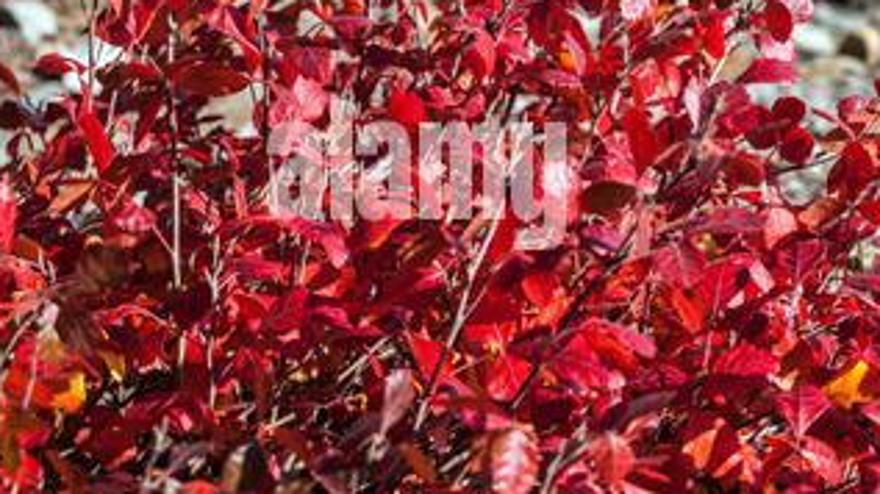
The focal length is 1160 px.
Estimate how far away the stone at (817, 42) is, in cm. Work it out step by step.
Edges: (793, 39), (836, 39)
Physical size ≈ 17.6 cm
Size in the image = 836 − 793 = 43 px
Distance = focal length × physical size ÷ size in the image = 1160 × 17.6 ÷ 43 = 474.8 cm
